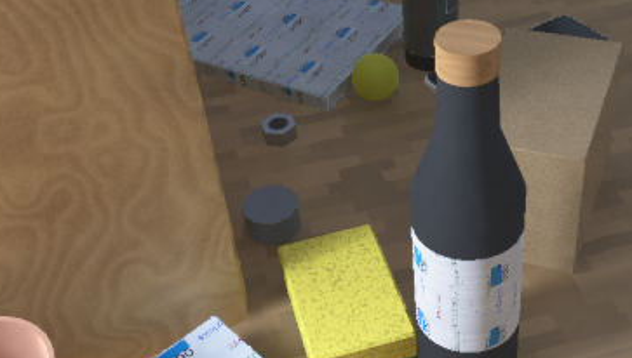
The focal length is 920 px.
Between the ball @ x=375, y=77 and the box @ x=558, y=132, the nearer to the camera turns out to be the box.
Measured from the camera, the farther of the surface at x=173, y=190 and the surface at x=235, y=174 is the surface at x=235, y=174.
The photo places the surface at x=136, y=87 at a depth of 471 millimetres.
The camera sees the surface at x=216, y=242 at a depth of 556 millimetres.
The depth of the surface at x=216, y=301 is 586 millimetres.
From the box @ x=558, y=132 to the surface at x=216, y=301 it is 238 millimetres.
From the viewpoint of this photo, the surface at x=138, y=195 is 513 millimetres away.
